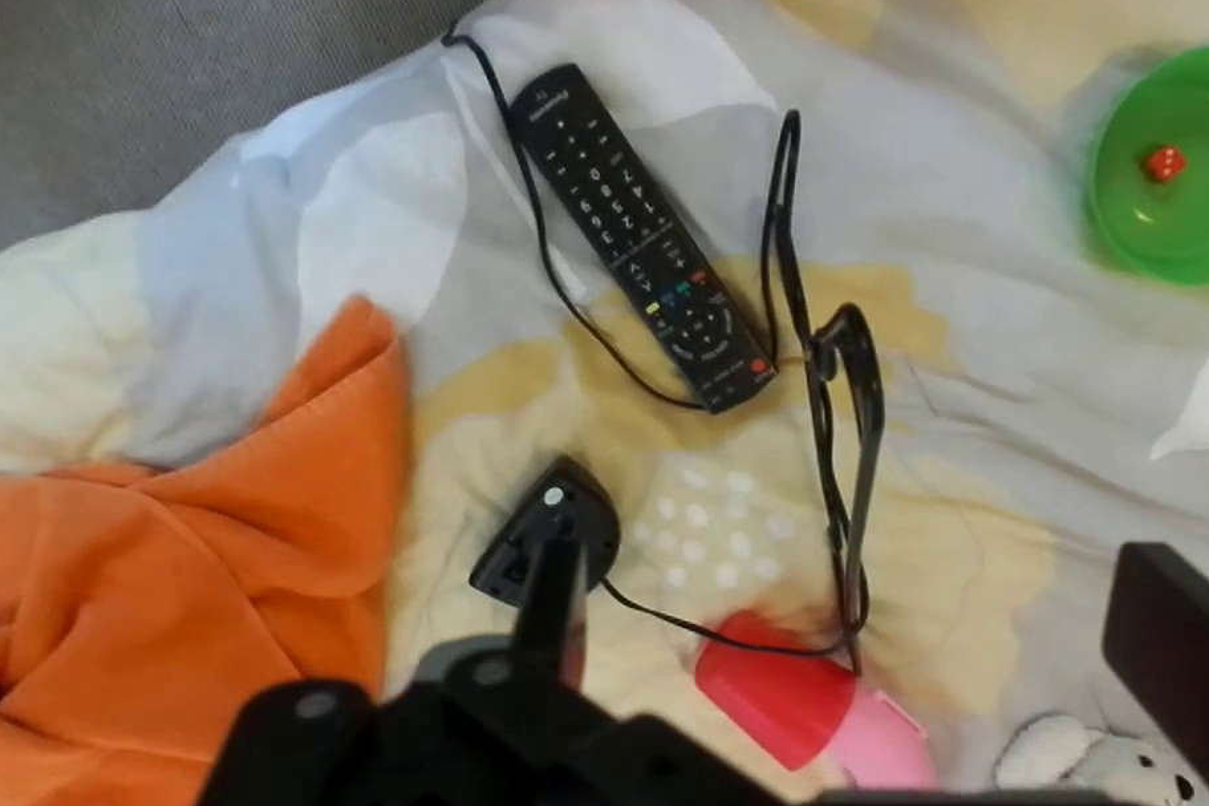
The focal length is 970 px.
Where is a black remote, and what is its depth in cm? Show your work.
Position in the image: (573, 140)
Edge pixels: (533, 81), (749, 397)
Size in pixels = sqrt((749 - 533)^2 + (397 - 81)^2) = 383 px
Real size: about 21.2 cm
Depth = focal length * real size / size in pixels = 970 * 21.2 / 383 = 53.7 cm
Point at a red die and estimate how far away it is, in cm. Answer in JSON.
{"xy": [1163, 162], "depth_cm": 52.3}
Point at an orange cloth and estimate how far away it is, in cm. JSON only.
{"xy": [53, 618], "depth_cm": 54.8}
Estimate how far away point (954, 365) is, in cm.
56.7
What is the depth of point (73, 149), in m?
1.214
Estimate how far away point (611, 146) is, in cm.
53.6
